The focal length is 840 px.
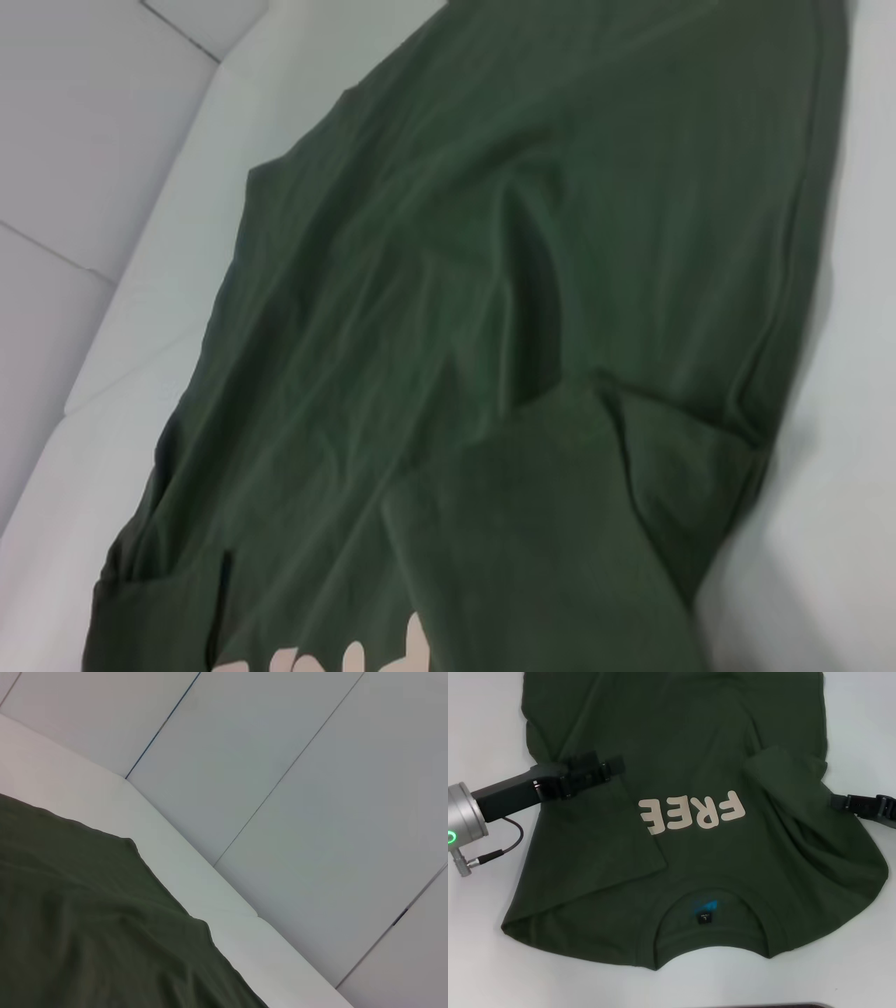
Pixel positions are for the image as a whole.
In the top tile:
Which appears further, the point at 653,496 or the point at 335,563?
the point at 335,563

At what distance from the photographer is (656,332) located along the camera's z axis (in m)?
0.286

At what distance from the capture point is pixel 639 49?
1.242 feet

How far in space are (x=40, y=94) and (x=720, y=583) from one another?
3.398ft

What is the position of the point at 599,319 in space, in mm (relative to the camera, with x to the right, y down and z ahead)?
(53, -7, 311)

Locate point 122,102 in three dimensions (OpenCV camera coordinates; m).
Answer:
(-0.425, -0.304, 1.092)

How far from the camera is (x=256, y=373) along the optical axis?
0.524m

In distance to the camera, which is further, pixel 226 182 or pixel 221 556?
pixel 226 182

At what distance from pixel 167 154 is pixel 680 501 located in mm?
1028

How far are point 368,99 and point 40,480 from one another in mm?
509

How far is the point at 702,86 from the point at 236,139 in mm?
690

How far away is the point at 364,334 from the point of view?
45.4 cm

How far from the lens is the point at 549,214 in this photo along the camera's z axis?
0.370 metres

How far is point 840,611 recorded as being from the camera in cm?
20.0

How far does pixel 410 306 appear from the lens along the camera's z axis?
43.1 cm

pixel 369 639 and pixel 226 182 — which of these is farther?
pixel 226 182

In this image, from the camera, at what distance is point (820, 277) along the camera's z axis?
9.85 inches

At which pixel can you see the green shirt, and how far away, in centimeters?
(532, 280), 35.3 centimeters
